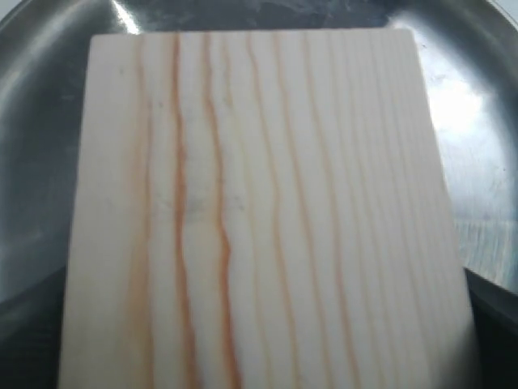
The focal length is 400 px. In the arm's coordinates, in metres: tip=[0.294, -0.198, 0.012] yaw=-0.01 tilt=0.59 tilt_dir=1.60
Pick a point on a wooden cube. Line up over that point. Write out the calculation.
Wooden cube: pixel (260, 219)
Spot straight below the gripper: (263, 282)
Error right in the picture ≈ 0.000 m
Error up in the picture ≈ 0.014 m
Picture right, in the arm's axes = (cos(yaw), sin(yaw)) = (cos(-0.01), sin(-0.01)) = (1.000, -0.010)
Picture up, in the arm's axes = (-sin(yaw), cos(yaw)) = (0.010, 1.000)
Move = error right * picture right + error up * picture up = 0.000 * (1.000, -0.010) + 0.014 * (0.010, 1.000) = (0.000, 0.014) m
Target = tip + move = (0.294, -0.198) + (0.000, 0.014) = (0.294, -0.184) m
Length of the move = sqrt(0.000^2 + 0.014^2) = 0.014 m
Lined up before the move (within 0.02 m)? 0.014 < 0.02, so yes
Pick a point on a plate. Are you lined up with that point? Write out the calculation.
Plate: pixel (477, 161)
Spot straight below the gripper: (263, 282)
Error right in the picture ≈ 0.087 m
Error up in the picture ≈ 0.047 m
Picture right, in the arm's axes = (cos(yaw), sin(yaw)) = (cos(-0.01), sin(-0.01)) = (1.000, -0.010)
Picture up, in the arm's axes = (-sin(yaw), cos(yaw)) = (0.010, 1.000)
Move = error right * picture right + error up * picture up = 0.087 * (1.000, -0.010) + 0.047 * (0.010, 1.000) = (0.087, 0.046) m
Target = tip + move = (0.294, -0.198) + (0.087, 0.046) = (0.381, -0.152) m
Length of the move = sqrt(0.087^2 + 0.046^2) = 0.098 m
Lined up (within 0.02 m)? 0.098 >= 0.02, so no
